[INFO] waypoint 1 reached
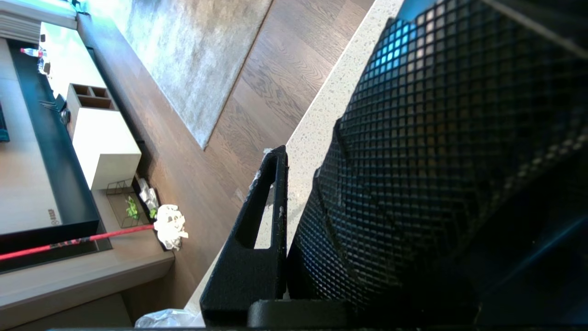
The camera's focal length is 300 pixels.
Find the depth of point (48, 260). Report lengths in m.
2.0m
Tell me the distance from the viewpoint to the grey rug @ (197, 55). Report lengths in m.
2.1m
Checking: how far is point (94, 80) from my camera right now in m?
3.0m
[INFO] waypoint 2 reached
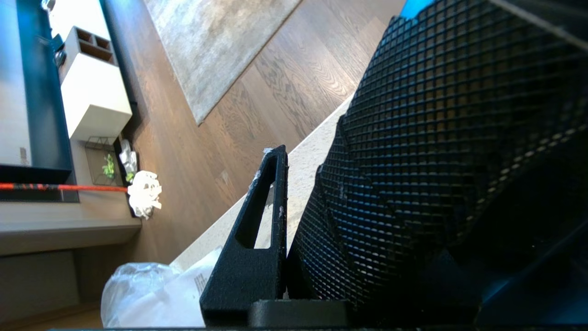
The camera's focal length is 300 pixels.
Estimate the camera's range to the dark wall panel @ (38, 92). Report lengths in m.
2.5m
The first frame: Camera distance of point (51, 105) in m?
3.0m
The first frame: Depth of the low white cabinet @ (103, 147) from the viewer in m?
2.4m
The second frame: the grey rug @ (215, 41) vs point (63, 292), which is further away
point (63, 292)
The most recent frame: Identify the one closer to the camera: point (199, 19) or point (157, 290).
point (157, 290)
